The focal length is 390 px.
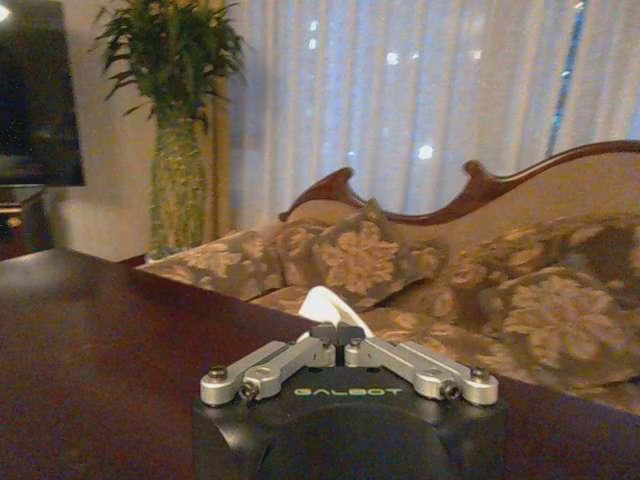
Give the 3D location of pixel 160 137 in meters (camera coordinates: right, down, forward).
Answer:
(-0.832, -0.564, 2.089)

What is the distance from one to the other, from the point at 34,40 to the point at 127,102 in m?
0.715

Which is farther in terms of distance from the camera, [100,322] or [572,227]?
[572,227]

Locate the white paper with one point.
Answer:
(327,306)

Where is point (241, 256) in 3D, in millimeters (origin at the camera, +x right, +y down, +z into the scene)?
(-305, 57, 1610)

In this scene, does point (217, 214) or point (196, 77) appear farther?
point (217, 214)

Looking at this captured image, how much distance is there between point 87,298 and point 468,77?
2155 millimetres

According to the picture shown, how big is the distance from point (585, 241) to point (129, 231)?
2815 mm

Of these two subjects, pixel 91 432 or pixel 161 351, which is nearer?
pixel 91 432

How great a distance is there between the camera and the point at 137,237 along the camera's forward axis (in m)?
2.991

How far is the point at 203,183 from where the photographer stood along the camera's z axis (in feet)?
7.438

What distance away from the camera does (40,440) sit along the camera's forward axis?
347 millimetres

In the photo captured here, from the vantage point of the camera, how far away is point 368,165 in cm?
248.6

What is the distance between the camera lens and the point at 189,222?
7.434ft

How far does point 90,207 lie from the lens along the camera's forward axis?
2.613 meters

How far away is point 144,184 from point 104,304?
8.395 feet

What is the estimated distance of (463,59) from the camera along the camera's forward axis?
2.104m

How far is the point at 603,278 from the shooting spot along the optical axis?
1204mm
